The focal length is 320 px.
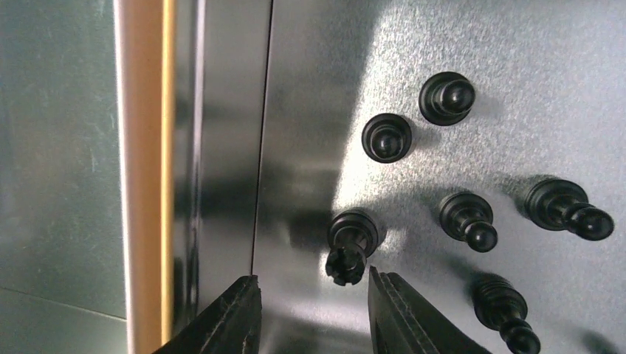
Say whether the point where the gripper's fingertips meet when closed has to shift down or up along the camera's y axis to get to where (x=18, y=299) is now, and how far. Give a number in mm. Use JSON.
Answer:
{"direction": "down", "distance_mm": 25}

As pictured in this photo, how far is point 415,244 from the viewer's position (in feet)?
0.361

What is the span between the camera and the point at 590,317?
0.102 meters

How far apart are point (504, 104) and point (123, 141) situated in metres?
0.103

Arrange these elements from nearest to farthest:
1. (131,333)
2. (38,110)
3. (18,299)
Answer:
(131,333) < (38,110) < (18,299)

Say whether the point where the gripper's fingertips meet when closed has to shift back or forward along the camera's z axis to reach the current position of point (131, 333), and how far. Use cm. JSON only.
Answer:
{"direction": "back", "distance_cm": 2.2}

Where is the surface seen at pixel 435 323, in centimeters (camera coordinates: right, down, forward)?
(2.4, 2.9, 6.3)

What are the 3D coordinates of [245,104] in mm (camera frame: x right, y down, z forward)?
(-21, -23, 97)

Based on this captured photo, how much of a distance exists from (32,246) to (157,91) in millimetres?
139

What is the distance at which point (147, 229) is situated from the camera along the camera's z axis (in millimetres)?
68

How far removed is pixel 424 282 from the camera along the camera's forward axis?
0.112 metres

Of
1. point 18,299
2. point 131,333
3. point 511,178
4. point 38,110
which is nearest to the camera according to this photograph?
point 131,333

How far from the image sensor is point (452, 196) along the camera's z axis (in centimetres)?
10.1

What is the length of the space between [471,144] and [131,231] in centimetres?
9.7

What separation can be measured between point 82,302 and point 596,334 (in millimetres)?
206

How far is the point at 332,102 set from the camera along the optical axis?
4.18 inches

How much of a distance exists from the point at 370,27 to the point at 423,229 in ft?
0.225

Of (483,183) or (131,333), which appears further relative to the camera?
(483,183)

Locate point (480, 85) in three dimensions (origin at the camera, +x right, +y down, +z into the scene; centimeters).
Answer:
(5.1, -2.9, 9.6)

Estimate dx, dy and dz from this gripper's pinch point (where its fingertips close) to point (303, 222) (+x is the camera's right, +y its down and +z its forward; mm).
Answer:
(-6, -18, 22)

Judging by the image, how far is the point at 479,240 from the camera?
0.270 feet

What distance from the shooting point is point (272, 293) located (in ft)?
0.412

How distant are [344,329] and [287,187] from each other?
0.196 feet

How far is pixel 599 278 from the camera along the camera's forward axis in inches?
3.92

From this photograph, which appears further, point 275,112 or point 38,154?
point 38,154

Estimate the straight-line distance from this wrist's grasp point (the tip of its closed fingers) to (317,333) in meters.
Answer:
0.041
